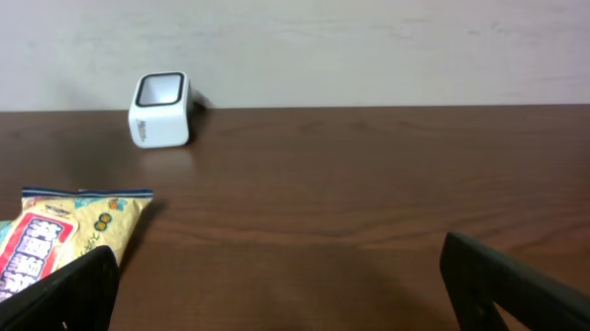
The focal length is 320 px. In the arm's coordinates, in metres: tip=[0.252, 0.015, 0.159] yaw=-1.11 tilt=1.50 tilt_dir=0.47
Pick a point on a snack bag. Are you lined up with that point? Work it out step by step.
Snack bag: pixel (69, 221)
Where the gripper would land if lowered vertically: below the image
Offset right in the image ≈ -0.202 m
Offset up in the image ≈ 0.171 m
Image right, in the arm's axes = (cos(yaw), sin(yaw)) = (cos(-1.11), sin(-1.11)) = (0.445, -0.896)
Image up, in the arm's axes = (-sin(yaw), cos(yaw)) = (0.896, 0.445)
Move = offset right × image right + offset up × image up = -0.202 × (0.445, -0.896) + 0.171 × (0.896, 0.445) = (0.063, 0.257) m
New position = tip + move = (0.252, 0.015) + (0.063, 0.257) = (0.315, 0.272) m
Length of the move = √(0.063² + 0.257²) = 0.265 m
Lined up (within 0.02 m)? 0.265 ≥ 0.02, so no
